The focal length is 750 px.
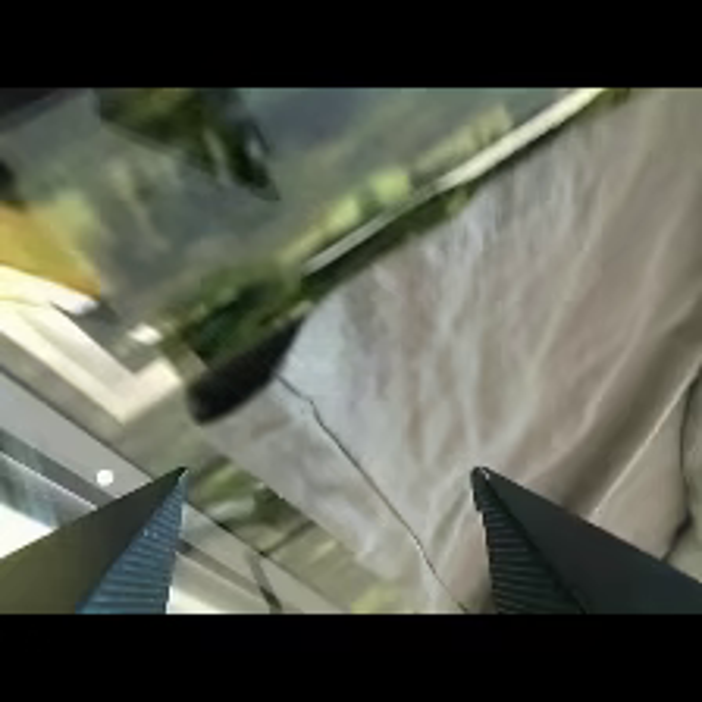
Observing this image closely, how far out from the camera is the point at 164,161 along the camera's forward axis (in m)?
0.152

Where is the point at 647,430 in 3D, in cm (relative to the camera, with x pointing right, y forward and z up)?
(15.3, 35.9, -3.2)

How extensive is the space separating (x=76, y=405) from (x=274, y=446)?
2.70 inches

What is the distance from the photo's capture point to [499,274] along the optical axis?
22.9 cm

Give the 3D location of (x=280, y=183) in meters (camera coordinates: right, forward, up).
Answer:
(-0.011, 0.169, 0.041)

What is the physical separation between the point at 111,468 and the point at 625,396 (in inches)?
8.86

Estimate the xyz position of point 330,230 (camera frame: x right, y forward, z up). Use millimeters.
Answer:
(1, 186, 33)

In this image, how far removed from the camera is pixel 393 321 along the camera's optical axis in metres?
0.220

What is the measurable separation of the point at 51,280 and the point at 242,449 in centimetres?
8.9

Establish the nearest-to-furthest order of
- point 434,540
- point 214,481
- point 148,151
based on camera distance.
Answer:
point 148,151
point 214,481
point 434,540

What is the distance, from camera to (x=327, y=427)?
24.1 centimetres

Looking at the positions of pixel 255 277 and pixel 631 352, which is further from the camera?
pixel 631 352

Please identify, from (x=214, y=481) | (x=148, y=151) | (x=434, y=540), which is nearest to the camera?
(x=148, y=151)

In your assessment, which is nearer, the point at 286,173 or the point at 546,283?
the point at 286,173

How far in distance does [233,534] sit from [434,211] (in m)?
0.132

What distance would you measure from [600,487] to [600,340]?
0.415ft

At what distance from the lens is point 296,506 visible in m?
0.265

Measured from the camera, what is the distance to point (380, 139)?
0.572ft

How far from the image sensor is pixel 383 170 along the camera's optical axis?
0.593 ft

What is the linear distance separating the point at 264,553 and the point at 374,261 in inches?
5.11

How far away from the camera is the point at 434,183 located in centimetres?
19.1

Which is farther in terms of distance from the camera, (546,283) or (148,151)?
(546,283)

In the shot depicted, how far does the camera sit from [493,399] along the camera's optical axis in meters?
0.277
